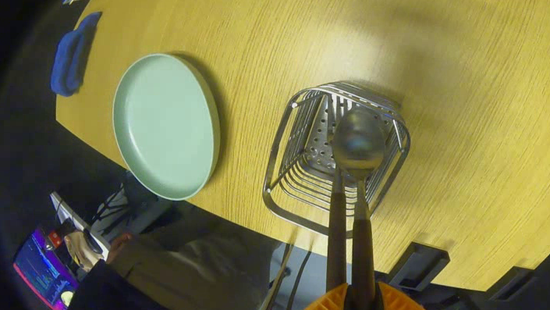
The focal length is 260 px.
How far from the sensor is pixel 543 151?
0.523ft

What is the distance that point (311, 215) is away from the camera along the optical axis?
308mm

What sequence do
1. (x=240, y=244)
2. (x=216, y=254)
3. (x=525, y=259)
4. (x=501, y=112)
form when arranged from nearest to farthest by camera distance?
(x=501, y=112) → (x=525, y=259) → (x=216, y=254) → (x=240, y=244)

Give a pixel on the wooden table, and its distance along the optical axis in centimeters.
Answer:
(485, 129), 18.8 centimeters

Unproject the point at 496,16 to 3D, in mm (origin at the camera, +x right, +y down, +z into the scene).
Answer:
(185, -169, 141)

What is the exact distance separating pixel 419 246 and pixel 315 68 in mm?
274

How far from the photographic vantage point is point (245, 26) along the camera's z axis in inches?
9.90

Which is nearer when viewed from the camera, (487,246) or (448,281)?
(487,246)

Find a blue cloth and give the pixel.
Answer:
(72, 55)

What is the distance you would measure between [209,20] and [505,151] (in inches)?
14.88

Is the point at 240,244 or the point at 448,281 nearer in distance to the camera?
the point at 448,281

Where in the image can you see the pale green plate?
(166,126)

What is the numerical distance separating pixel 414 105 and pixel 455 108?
41mm

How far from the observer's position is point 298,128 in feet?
0.75

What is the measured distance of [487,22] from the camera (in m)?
0.15

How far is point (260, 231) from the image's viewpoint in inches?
14.15

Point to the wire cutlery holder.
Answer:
[297,129]

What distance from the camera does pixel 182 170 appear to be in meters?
0.35

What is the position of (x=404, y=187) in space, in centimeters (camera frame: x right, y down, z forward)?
(14.1, 4.0, 25.2)

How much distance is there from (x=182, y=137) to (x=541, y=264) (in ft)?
1.91

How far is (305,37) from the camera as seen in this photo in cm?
23.2
